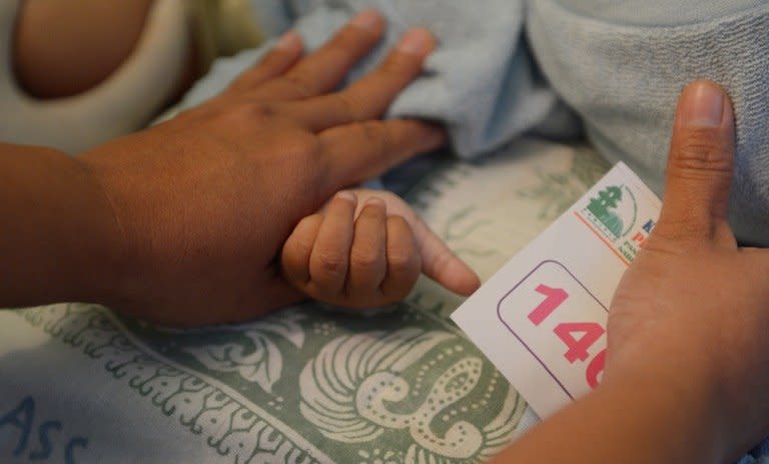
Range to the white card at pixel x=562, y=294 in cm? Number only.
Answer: 38.2
